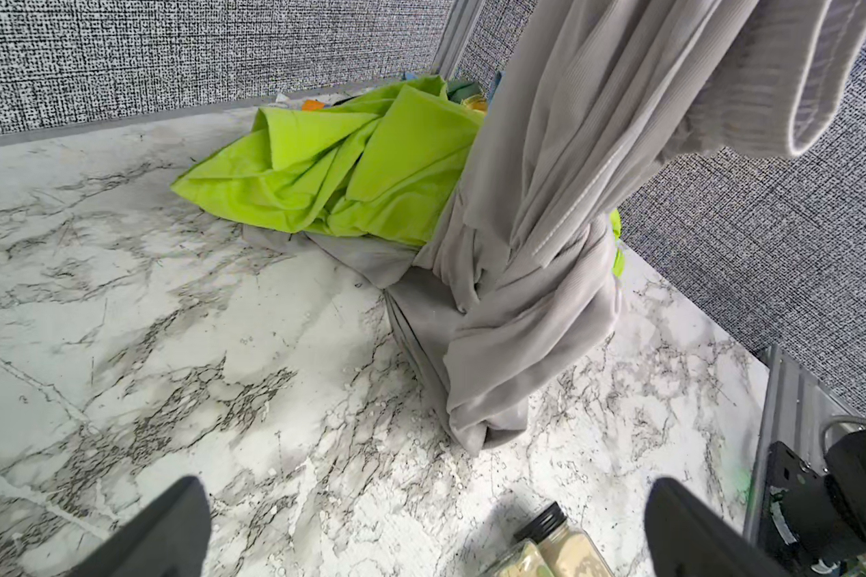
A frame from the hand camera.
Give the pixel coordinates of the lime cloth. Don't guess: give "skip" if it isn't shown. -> column 340, row 159
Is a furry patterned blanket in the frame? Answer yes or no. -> No
